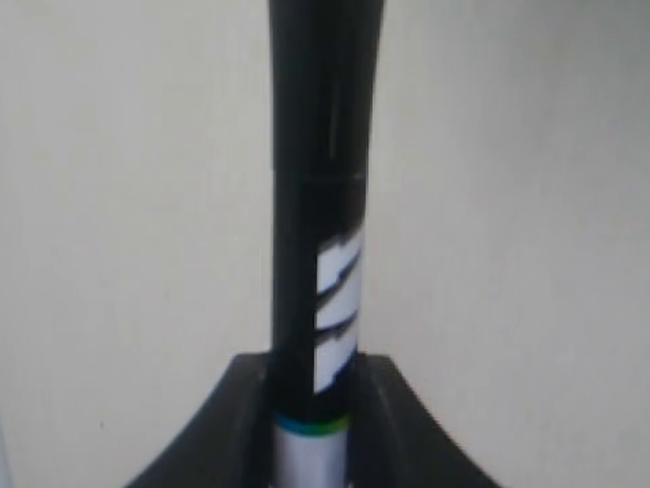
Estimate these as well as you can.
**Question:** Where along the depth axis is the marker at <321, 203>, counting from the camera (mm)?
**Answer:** 87

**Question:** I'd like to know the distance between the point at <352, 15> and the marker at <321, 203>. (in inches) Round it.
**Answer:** 1

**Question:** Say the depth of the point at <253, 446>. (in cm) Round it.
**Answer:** 9

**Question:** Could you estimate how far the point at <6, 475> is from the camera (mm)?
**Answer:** 367

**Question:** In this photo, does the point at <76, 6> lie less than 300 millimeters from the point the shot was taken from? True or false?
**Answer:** True

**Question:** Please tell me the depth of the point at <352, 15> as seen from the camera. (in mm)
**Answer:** 78

